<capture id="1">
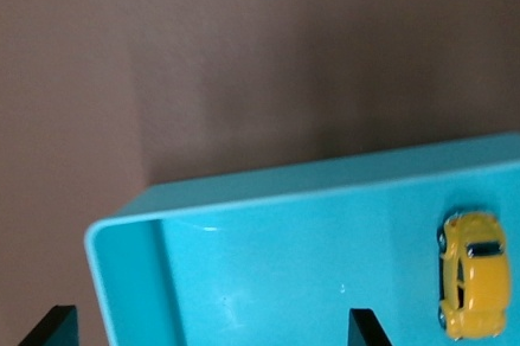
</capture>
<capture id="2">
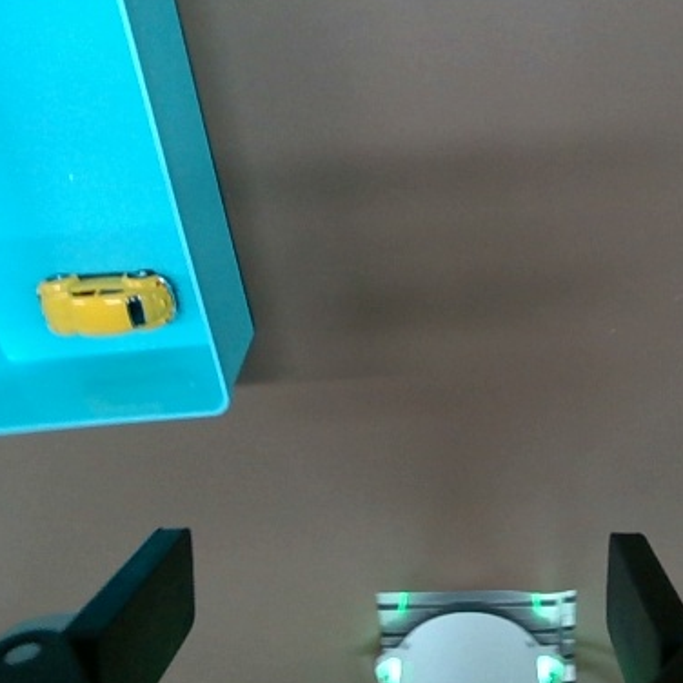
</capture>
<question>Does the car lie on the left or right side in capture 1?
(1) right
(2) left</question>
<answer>(1) right</answer>
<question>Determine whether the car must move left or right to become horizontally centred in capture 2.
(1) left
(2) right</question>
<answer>(2) right</answer>
